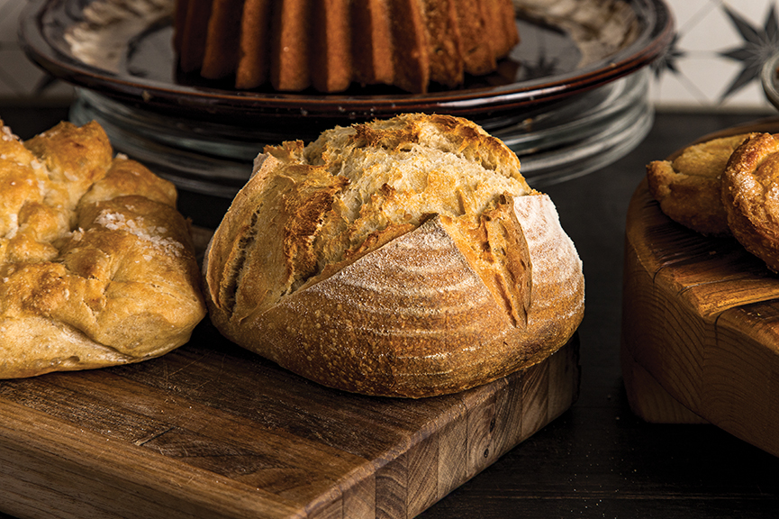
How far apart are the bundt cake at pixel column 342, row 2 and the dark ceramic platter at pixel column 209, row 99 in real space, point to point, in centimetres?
About 14 centimetres.
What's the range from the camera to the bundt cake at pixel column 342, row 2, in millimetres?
990 millimetres or so.
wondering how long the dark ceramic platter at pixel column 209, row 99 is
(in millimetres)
Roughly 408 millimetres at its longest.
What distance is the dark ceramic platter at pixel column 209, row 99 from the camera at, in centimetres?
Depth: 89 centimetres.
